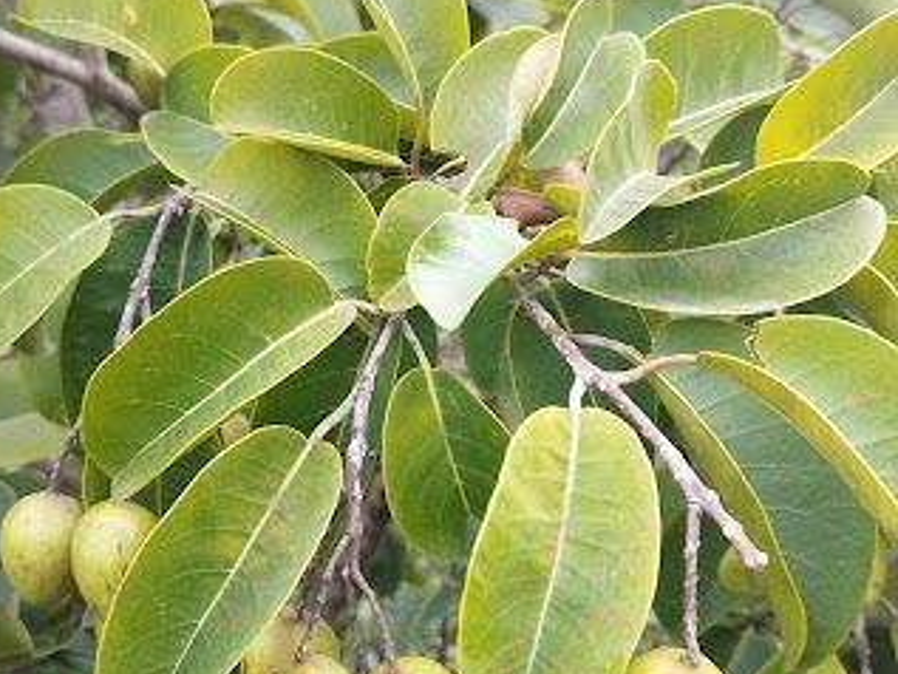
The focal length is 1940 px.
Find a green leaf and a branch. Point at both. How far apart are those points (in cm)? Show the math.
Green leaf: pixel (556, 587), depth: about 34.8 cm
Branch: pixel (644, 429), depth: about 36.6 cm
Gap across the image: about 3.4 cm
Depth gap = 36.6 - 34.8 = 1.8 cm
Total distance = sqrt(gap across the image^2 + depth gap^2) = sqrt(3.4^2 + 1.8^2) = 3.8 cm
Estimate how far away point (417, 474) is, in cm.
41.8
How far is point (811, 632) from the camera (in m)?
0.403
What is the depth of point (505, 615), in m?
0.346
